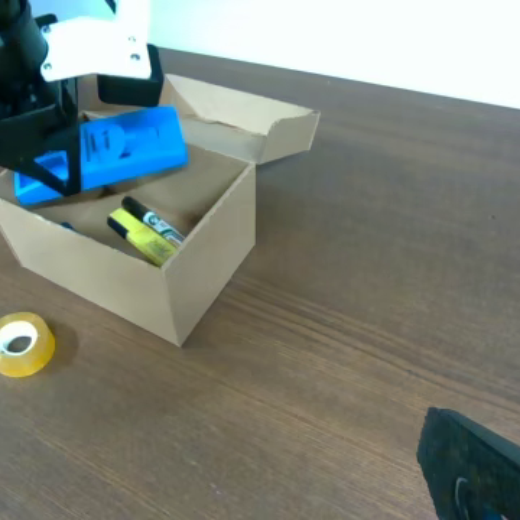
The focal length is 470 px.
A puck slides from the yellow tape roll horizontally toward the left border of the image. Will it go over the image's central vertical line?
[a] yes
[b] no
[b] no
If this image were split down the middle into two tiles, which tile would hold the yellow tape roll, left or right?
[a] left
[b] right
[a] left
